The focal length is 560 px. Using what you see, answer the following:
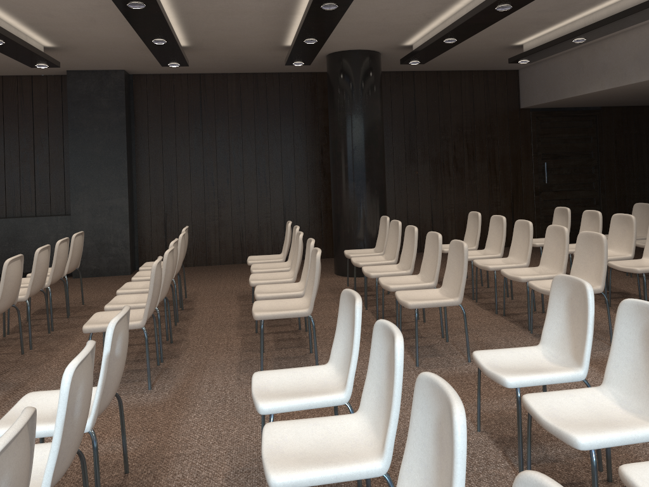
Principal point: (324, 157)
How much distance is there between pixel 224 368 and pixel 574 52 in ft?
22.4

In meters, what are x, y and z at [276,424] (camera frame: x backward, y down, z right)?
(-2.32, 1.11, -0.20)

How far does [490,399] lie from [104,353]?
2.45 metres

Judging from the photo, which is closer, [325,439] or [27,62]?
[325,439]

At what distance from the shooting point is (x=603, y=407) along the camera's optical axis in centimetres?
241

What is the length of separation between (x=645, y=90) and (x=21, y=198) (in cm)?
947

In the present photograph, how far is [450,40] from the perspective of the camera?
6.26 meters

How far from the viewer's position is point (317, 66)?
8.87m

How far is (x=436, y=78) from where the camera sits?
31.9 ft

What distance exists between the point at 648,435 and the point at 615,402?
29 centimetres

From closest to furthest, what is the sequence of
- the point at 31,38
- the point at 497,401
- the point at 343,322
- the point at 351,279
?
the point at 343,322, the point at 497,401, the point at 31,38, the point at 351,279

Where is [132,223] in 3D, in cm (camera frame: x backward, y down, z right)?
(-881, 104, -304)

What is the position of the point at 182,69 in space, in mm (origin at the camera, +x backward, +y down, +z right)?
(-8717, -1384, -2223)

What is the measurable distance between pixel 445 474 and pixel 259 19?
16.8 ft

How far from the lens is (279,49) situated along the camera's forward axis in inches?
295

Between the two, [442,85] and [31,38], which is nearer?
[31,38]

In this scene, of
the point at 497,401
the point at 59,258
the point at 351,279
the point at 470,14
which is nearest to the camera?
the point at 497,401

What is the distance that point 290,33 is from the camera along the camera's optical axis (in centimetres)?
664

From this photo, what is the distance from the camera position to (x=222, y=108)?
9.16 meters

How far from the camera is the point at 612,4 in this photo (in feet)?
19.3

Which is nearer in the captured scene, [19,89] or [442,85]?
[19,89]

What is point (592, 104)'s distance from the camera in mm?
9693

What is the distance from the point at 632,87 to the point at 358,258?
447 centimetres
